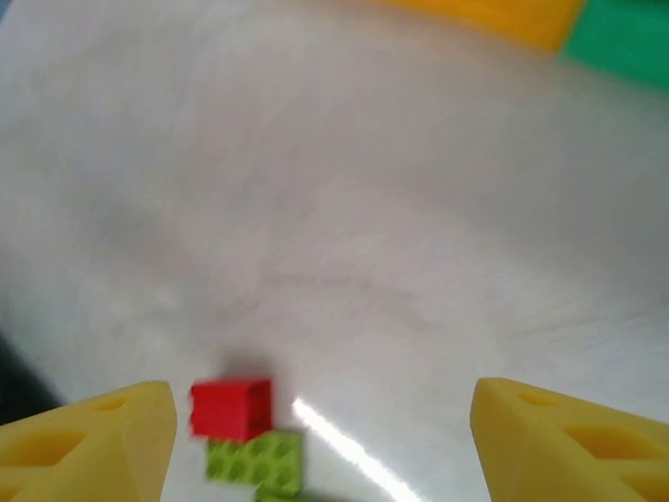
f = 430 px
[request] Say whether the arm needs to shift left or right to align with the green container @ (x=622, y=35).
[reply] Right.
[request] how much further forward from the fingertips to the lime green lego @ (x=267, y=462)
A rough figure will do. Don't use digits.
[reply] Ten centimetres.
[request] To grab the lime green lego @ (x=267, y=462), do I steer left or right?
[reply] Left.
[request] Report the depth value at the square red brick @ (x=233, y=408). A rough figure will do. Don't use digits.
[reply] Twenty-five centimetres.
